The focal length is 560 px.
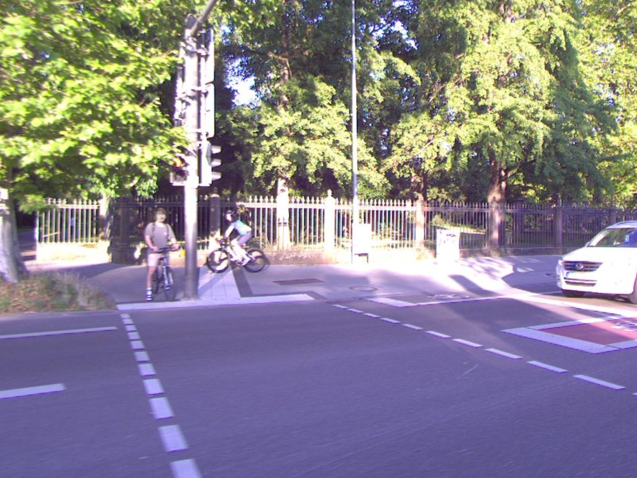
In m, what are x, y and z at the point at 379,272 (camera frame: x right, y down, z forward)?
(1.72, 0.89, 15.59)

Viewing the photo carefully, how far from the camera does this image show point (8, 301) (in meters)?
10.0

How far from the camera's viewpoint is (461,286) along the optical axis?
13553 millimetres

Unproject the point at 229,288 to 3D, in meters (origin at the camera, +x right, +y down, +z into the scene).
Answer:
(-1.94, 1.05, 12.60)

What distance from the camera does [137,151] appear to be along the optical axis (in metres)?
10.4

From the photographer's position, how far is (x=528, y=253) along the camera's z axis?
21.3 m

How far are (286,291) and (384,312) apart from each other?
3.44m

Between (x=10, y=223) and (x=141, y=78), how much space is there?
410cm

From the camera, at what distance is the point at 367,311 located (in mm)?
9769

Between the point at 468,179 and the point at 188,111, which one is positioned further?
the point at 468,179

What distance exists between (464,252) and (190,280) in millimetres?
11839

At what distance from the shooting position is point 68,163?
40.7 ft

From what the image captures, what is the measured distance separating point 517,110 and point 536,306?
488 inches

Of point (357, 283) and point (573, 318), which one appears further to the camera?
point (357, 283)

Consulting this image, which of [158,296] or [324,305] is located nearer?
[324,305]

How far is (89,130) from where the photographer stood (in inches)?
365

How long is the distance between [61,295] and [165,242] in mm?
2177

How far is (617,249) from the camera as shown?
10932mm

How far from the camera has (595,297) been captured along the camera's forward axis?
36.7 ft

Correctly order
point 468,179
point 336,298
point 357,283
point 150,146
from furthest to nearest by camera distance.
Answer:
point 468,179
point 357,283
point 336,298
point 150,146

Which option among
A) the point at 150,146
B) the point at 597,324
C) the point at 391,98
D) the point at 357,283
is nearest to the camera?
the point at 597,324

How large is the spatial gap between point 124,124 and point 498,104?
13723 mm

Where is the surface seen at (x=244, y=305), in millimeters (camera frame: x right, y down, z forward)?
(-1357, 1179, 10591)
